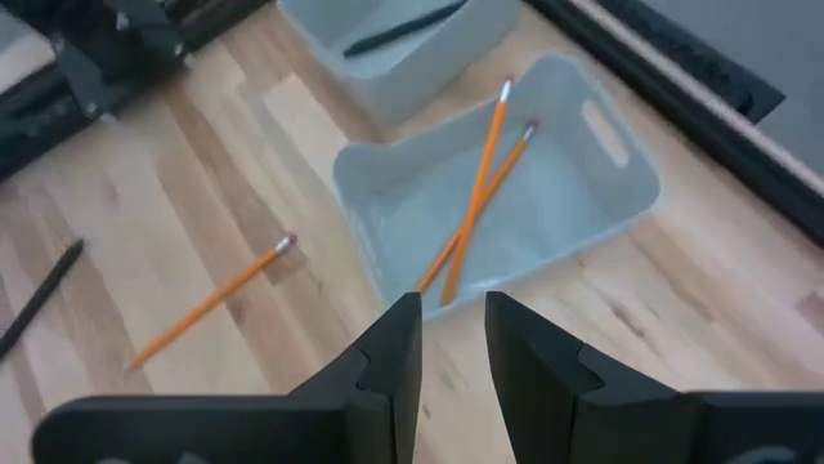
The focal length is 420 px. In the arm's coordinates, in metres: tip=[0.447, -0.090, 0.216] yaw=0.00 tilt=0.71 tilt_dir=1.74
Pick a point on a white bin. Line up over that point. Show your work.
White bin: pixel (393, 77)
Spot straight below the gripper: (470, 355)
Error right in the image ≈ -0.049 m
Error up in the image ≈ 0.206 m
Image right, in the arm's axes = (cos(yaw), sin(yaw)) = (cos(0.00), sin(0.00)) = (1.000, 0.000)
Image up, in the arm's axes = (-sin(yaw), cos(yaw)) = (0.000, 1.000)
Move = error right × image right + error up × image up = -0.049 × (1.000, 0.000) + 0.206 × (0.000, 1.000) = (-0.049, 0.206) m
Goal = tip + move = (0.447, -0.090) + (-0.049, 0.206) = (0.398, 0.116) m
Distance to move = √((-0.049)² + 0.206²) = 0.212 m
Lined up already (within 0.02 m)? 0.212 ≥ 0.02, so no
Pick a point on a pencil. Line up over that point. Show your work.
Pencil: pixel (201, 309)
Spot straight below the gripper: (470, 355)
Error right in the image ≈ -0.230 m
Error up in the image ≈ 0.040 m
Image right, in the arm's axes = (cos(yaw), sin(yaw)) = (cos(0.00), sin(0.00)) = (1.000, 0.000)
Image up, in the arm's axes = (-sin(yaw), cos(yaw)) = (0.000, 1.000)
Move = error right × image right + error up × image up = -0.230 × (1.000, 0.000) + 0.040 × (0.000, 1.000) = (-0.230, 0.040) m
Goal = tip + move = (0.447, -0.090) + (-0.230, 0.040) = (0.217, -0.050) m
Distance to move = √((-0.230)² + 0.040²) = 0.233 m
Lined up already (within 0.02 m)? 0.233 ≥ 0.02, so no
